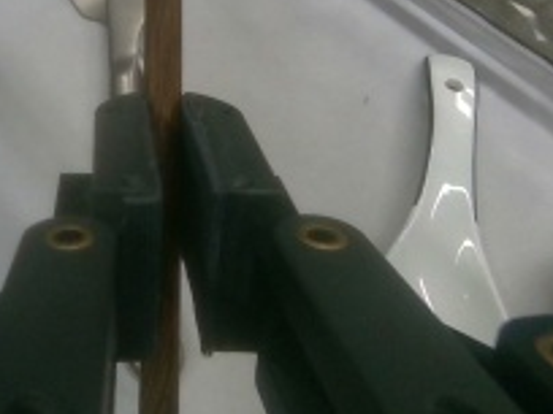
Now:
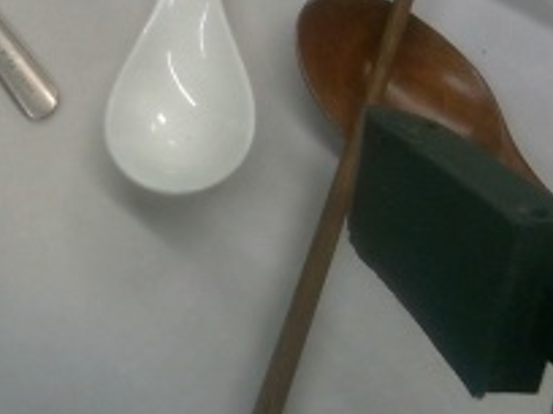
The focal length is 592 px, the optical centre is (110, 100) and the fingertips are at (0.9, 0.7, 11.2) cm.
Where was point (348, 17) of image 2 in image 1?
out of view
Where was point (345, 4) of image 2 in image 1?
out of view
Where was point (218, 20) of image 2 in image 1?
[476, 254]
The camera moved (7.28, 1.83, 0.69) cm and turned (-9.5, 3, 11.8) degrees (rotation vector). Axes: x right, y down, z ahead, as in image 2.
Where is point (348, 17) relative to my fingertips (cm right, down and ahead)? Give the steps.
Match in image 1: out of view, so can't triangulate
Depth ≈ 17.1 cm
Right of the camera = (x - centre x) * depth / focal length = (348 - 110) * 17.1 / 592 = 6.9 cm
Down from the camera = (y - centre y) * depth / focal length = (17 - 100) * 17.1 / 592 = -2.4 cm
From the fingertips = (right, down, depth) - fingertips = (6.9, -2.4, 17.1) - (0.9, 0.7, 11.2) = (6.0, -3.1, 5.9) cm
If I closed now, would that point be between the fingertips? no
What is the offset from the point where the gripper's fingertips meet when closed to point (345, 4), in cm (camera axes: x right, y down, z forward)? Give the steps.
Match in image 1: out of view, so can't triangulate
Depth ≈ 17.2 cm
Right of the camera = (x - centre x) * depth / focal length = (345 - 110) * 17.2 / 592 = 6.8 cm
Down from the camera = (y - centre y) * depth / focal length = (4 - 100) * 17.2 / 592 = -2.8 cm
From the fingertips = (right, down, depth) - fingertips = (6.8, -2.8, 17.2) - (0.9, 0.7, 11.2) = (5.9, -3.5, 6.0) cm
If I closed now, would that point be between the fingertips? no
